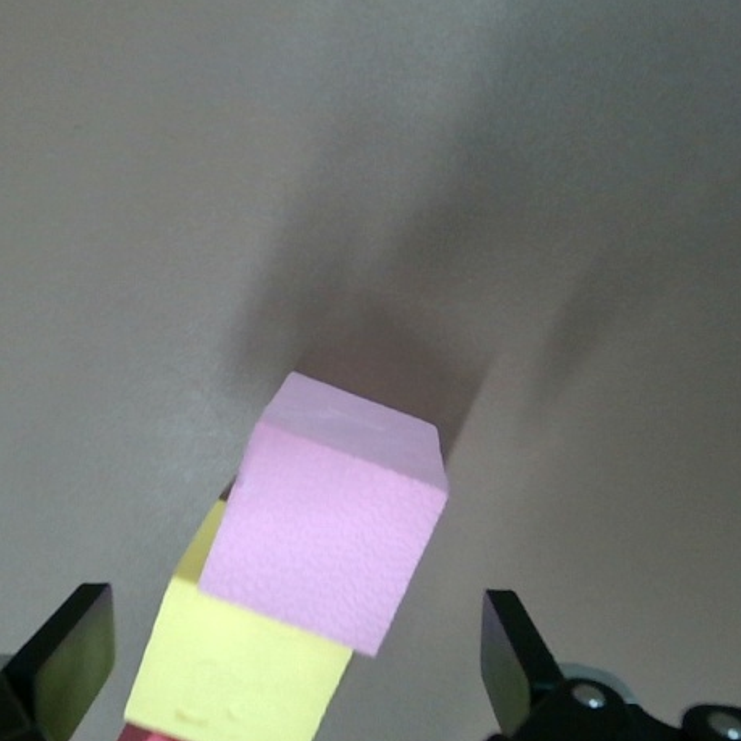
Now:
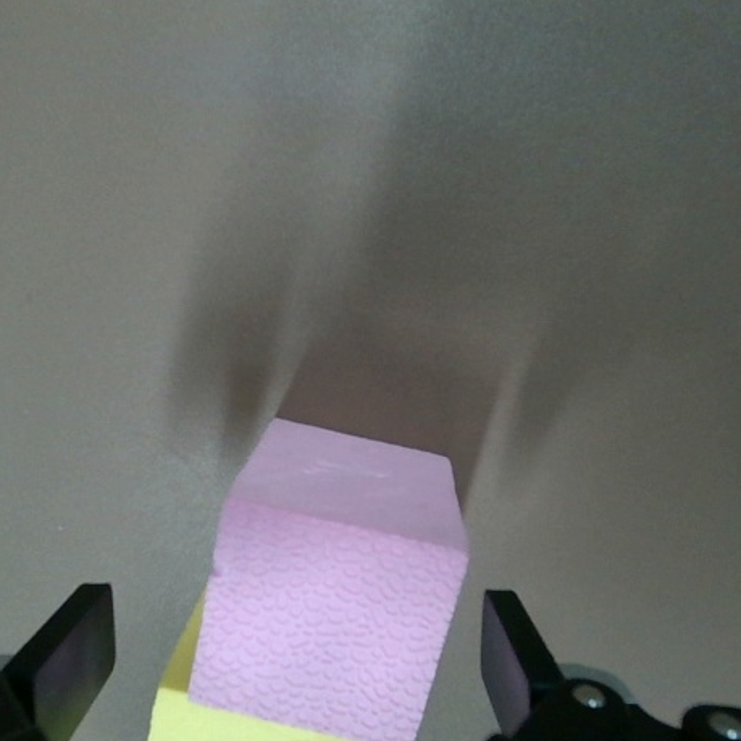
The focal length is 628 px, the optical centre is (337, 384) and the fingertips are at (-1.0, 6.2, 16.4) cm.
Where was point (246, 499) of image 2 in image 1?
[273, 425]
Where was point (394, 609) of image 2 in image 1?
[380, 532]
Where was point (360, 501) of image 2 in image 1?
[364, 443]
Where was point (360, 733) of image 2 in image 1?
[336, 634]
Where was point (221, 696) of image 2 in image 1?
[226, 589]
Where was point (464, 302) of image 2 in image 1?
[469, 295]
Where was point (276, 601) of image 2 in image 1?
[285, 513]
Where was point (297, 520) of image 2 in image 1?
[313, 448]
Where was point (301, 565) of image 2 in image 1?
[310, 486]
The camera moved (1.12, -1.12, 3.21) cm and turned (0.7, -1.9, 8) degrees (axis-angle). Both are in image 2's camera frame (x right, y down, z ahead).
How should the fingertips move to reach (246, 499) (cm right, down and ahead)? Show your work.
Match in image 1: (273, 425)
Lens distortion: small
With the camera's turn undone = (273, 425) rotated by (-0.7, 1.9, -8) degrees = (301, 440)
Disparity in y = 440 - 499 = -59 px
Pixels from centre = 440 - 384 = 56 px
Depth = (focal length * move down - pixels from centre * move ahead) / disparity = (628 * (-1.12) - 56 * 3.21) / (-59) = (-703.36 - 179.76) / (-59) = -883.12 / (-59) = 15.0 cm
Right of the camera = (x - centre x) * depth / focal length = (246 - 337) * 15.0 / 628 = -2.2 cm
Down from the camera = (y - centre y) * depth / focal length = (499 - 384) * 15.0 / 628 = 2.7 cm
Offset = (right, down, depth) - fingertips = (-2.2, 2.7, 15.0) - (-1.0, 6.2, 16.4) = (-1.2, -3.5, -1.4) cm
If I closed now, would that point be between the fingertips? no
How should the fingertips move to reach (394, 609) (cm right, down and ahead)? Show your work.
Match in image 1: (380, 532)
Lens distortion: small
With the camera's turn undone = (380, 532) rotated by (-0.7, 1.9, -8) degrees = (422, 532)
Disparity in y = 532 - 609 = -77 px
Pixels from centre = 532 - 384 = 148 px
Depth = (focal length * move down - pixels from centre * move ahead) / disparity = (628 * (-1.12) - 148 * 3.21) / (-77) = (-703.36 - 475.08) / (-77) = -1178.44 / (-77) = 15.3 cm
Right of the camera = (x - centre x) * depth / focal length = (394 - 337) * 15.3 / 628 = 1.4 cm
Down from the camera = (y - centre y) * depth / focal length = (609 - 384) * 15.3 / 628 = 5.5 cm
Offset = (right, down, depth) - fingertips = (1.4, 5.5, 15.3) - (-1.0, 6.2, 16.4) = (2.4, -0.7, -1.1) cm
If I closed now, would that point be between the fingertips? maybe
